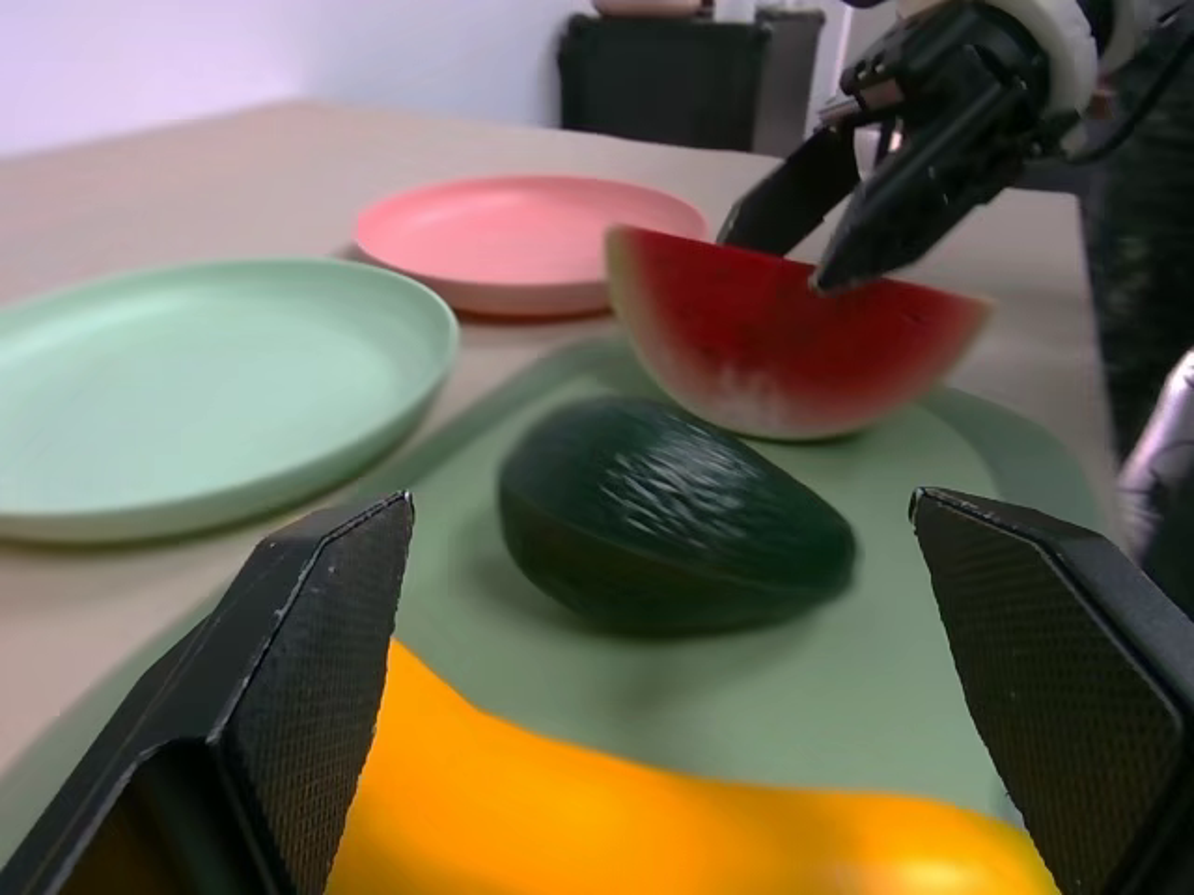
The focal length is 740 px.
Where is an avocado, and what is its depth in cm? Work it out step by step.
Position in the image: (644, 517)
Endpoints: (514, 452), (809, 605)
Size in the image = √((809 - 514)² + (605 - 452)²) = 332 px
Actual size ≈ 8.0 cm
Depth = focal length · actual size / size in the image = 740 · 8.0 / 332 = 17.8 cm
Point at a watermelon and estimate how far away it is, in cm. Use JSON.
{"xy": [773, 358], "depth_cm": 24.9}
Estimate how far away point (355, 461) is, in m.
0.23
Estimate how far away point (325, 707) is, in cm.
7.2
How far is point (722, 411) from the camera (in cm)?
26.5
